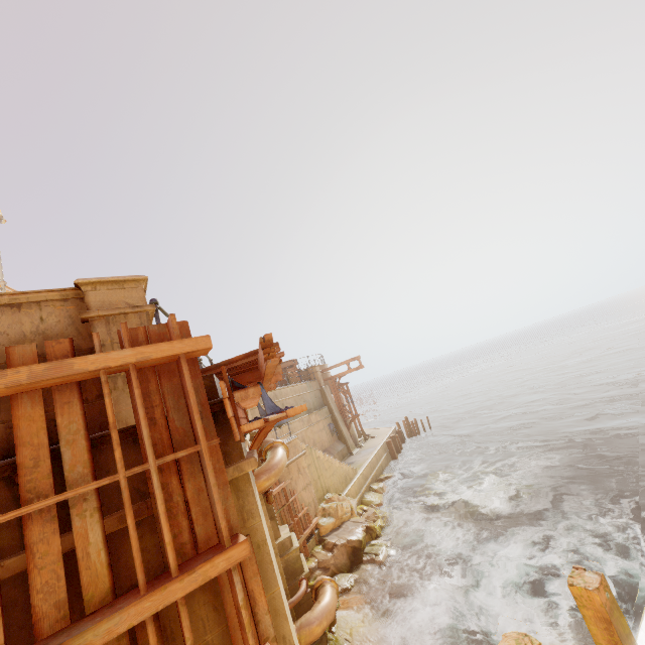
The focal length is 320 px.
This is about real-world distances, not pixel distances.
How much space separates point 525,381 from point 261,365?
49.5 meters

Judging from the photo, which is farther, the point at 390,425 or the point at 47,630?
the point at 390,425

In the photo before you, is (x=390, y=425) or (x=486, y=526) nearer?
(x=486, y=526)

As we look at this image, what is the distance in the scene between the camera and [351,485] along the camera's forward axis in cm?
1627

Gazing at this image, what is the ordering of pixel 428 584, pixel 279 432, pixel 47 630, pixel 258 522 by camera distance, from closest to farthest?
pixel 47 630, pixel 258 522, pixel 428 584, pixel 279 432

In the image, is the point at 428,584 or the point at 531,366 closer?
the point at 428,584

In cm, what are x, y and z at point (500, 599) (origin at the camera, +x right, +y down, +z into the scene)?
(490, 763, 889)

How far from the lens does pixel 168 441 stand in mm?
2982

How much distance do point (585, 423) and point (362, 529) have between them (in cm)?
1735

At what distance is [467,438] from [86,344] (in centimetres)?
2883

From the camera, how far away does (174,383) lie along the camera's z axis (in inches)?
125

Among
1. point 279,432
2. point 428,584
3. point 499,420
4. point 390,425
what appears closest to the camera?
point 428,584

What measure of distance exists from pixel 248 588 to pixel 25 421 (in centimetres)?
234

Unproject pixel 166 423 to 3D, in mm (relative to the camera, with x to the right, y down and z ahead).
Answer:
(-1461, 950, 3025)

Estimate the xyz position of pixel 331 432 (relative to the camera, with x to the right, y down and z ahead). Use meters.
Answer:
(0.61, 7.90, 23.09)

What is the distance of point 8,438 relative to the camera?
2613 mm

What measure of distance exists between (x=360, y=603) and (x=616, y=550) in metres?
7.52

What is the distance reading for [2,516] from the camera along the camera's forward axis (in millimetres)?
2186

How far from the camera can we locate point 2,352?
2775 millimetres

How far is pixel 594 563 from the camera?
29.8ft

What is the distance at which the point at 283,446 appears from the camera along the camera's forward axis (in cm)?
878

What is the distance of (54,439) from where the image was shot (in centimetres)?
275

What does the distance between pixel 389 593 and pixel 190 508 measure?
9.92 meters
